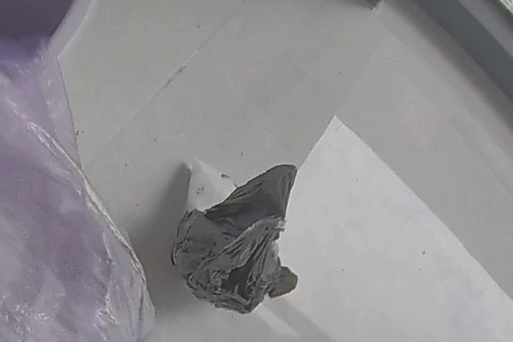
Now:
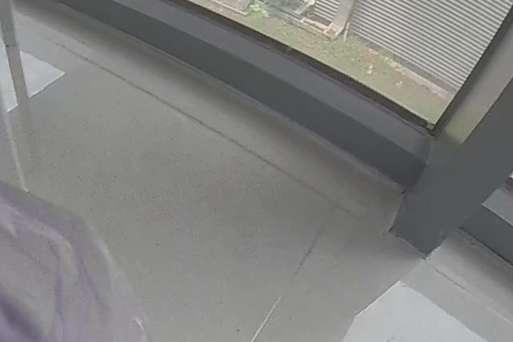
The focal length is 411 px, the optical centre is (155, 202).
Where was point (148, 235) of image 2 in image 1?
out of view
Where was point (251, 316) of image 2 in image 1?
[210, 18]
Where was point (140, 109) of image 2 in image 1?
out of view
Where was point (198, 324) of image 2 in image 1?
[162, 19]
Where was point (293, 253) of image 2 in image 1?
out of view
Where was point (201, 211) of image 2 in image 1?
out of view
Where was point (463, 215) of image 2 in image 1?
out of view
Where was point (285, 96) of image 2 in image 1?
out of view
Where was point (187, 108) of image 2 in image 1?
out of view
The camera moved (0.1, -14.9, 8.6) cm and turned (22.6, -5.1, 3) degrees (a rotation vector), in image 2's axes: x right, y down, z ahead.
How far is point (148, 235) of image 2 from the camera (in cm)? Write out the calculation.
In image 1: out of view, so can't triangulate
Depth by eye ≈ 47.1 cm
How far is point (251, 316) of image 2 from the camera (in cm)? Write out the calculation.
In image 1: (210, 18)
Lens distortion: too large to triangulate
Depth by eye ≈ 42.0 cm
